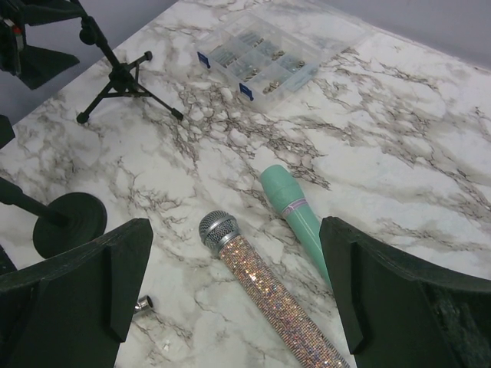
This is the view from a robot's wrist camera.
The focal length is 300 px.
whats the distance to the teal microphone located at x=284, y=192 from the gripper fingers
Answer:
24.1 cm.
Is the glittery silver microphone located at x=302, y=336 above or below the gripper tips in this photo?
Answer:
Below.
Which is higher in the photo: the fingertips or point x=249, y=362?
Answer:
The fingertips.
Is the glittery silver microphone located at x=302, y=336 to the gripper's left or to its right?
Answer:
Right.
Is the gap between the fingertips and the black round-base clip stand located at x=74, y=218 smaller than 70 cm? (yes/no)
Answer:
Yes.
